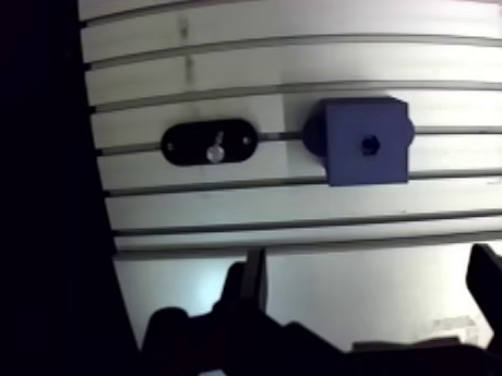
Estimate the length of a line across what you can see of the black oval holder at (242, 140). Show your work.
Real span ~ 10.8 cm
Opposite edges: (159, 146), (259, 138)
Span in pixels = sqrt((259 - 159)**2 + (146 - 138)**2) = 100 px
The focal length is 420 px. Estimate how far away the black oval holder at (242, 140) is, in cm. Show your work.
Depth = focal length * real span / span in pixels = 420 * 10.8 / 100 = 45.4 cm
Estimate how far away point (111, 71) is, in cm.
40.9
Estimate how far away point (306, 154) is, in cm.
44.3
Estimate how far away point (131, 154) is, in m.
0.44
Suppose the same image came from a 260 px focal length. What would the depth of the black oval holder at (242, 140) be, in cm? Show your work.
Depth = focal length * real span / span in pixels = 260 * 10.8 / 100 = 28.1 cm
